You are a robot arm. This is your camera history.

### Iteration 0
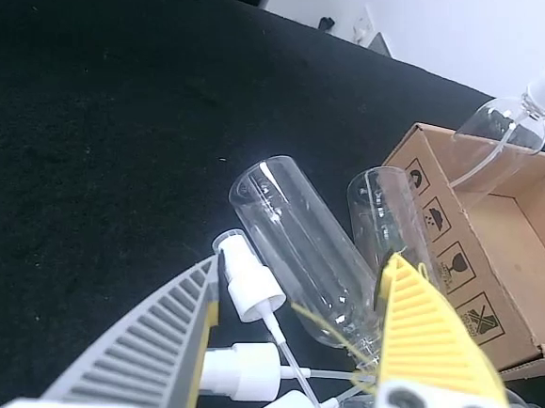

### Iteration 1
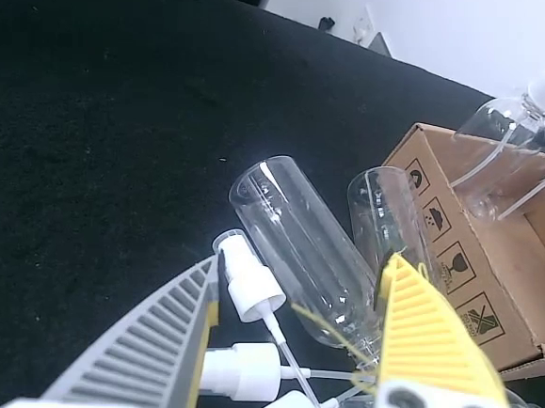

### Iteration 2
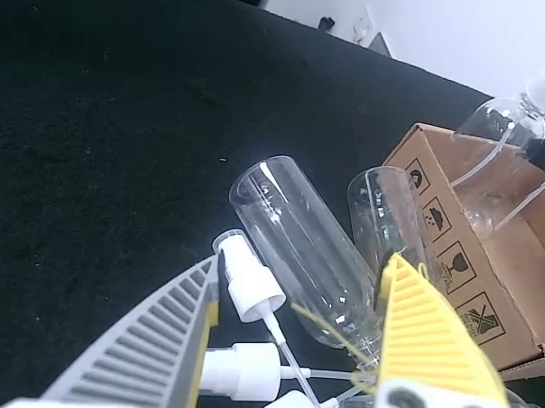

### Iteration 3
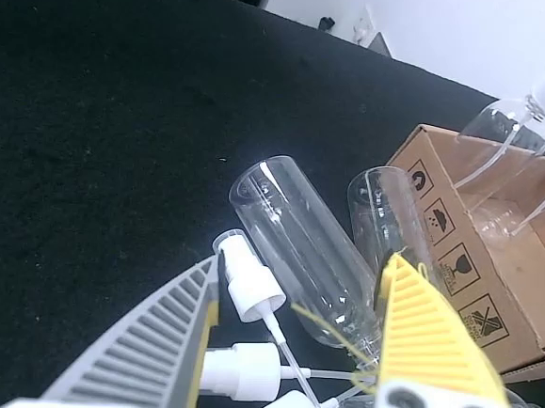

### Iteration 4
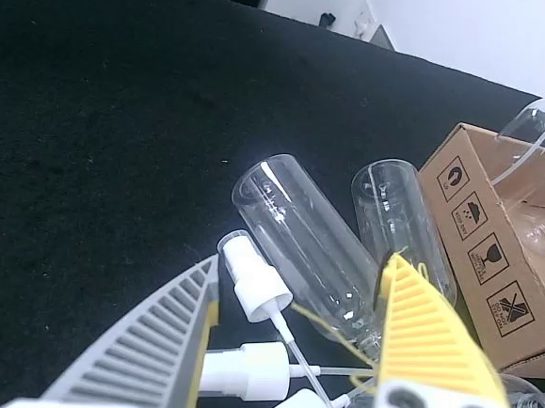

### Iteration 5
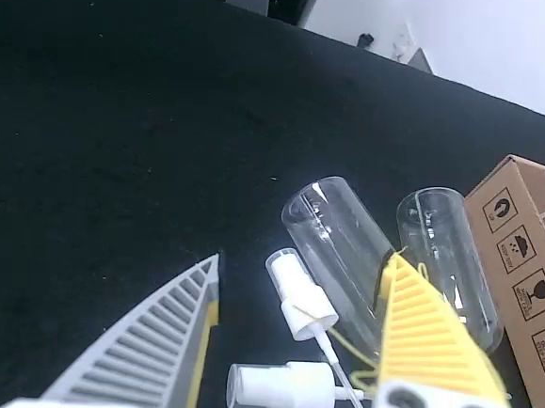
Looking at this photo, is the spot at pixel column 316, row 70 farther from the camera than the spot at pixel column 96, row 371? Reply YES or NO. YES
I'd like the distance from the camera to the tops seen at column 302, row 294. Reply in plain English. Maybe 195 mm.
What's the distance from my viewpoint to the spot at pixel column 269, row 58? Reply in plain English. Depth: 344 mm.
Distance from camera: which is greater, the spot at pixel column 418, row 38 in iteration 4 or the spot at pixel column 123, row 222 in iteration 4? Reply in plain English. The spot at pixel column 418, row 38 in iteration 4, I'd say.
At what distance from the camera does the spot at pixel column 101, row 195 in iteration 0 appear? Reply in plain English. Maybe 208 mm.
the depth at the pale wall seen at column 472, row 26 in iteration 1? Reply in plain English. The depth is 1098 mm.
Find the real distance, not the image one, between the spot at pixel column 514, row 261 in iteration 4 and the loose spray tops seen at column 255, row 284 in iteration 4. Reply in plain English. They're about 134 mm apart.
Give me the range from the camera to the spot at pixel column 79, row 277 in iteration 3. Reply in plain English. The depth is 181 mm.
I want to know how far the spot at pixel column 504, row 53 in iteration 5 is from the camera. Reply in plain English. I'd say 1111 mm.
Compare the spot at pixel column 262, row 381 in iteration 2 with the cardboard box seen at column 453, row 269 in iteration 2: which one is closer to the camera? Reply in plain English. Closer: the spot at pixel column 262, row 381 in iteration 2
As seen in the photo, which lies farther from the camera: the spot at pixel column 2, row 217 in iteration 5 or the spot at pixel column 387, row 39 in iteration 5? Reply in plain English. the spot at pixel column 387, row 39 in iteration 5
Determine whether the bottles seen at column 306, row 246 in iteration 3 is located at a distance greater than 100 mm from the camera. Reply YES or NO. YES
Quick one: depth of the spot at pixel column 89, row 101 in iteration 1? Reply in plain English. I'd estimate 241 mm.
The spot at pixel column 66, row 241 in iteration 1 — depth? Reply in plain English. It's roughly 188 mm from the lens.
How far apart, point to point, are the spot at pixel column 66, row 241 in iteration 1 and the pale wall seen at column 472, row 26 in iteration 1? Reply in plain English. ~1187 mm
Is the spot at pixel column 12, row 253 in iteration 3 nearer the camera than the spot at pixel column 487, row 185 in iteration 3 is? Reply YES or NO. YES
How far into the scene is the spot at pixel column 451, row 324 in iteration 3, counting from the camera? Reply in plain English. Looks like 96 mm.
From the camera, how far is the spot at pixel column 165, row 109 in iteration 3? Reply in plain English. Looks like 261 mm.
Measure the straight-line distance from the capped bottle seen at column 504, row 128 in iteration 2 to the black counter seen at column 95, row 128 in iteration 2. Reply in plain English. It comes to 232 mm.
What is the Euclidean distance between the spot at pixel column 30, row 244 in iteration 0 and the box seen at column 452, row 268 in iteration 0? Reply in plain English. Best guess: 221 mm.
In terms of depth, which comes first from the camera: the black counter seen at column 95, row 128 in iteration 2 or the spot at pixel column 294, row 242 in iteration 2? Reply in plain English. The spot at pixel column 294, row 242 in iteration 2.
